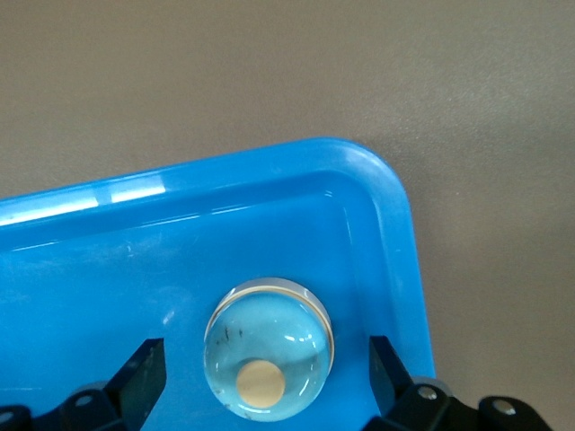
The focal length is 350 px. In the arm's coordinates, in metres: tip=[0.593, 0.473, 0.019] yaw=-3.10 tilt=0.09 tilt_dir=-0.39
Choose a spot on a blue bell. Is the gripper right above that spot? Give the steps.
Blue bell: pixel (269, 348)
Where the gripper would land: (266, 343)
Gap right in the image ≈ 0.003 m
Gap up in the image ≈ 0.004 m
Image right, in the arm's axes = (cos(yaw), sin(yaw)) = (cos(-3.10), sin(-3.10)) = (-0.999, -0.042)
Image up, in the arm's axes = (-sin(yaw), cos(yaw)) = (0.042, -0.999)
Move = gap right × image right + gap up × image up = 0.003 × (-0.999, -0.042) + 0.004 × (0.042, -0.999) = (-0.003, -0.004) m
Target = tip + move = (0.593, 0.473) + (-0.003, -0.004) = (0.590, 0.469) m
Length of the move = √((-0.003)² + (-0.004)²) = 0.005 m
Lined up (within 0.02 m)? 0.005 < 0.02, so yes
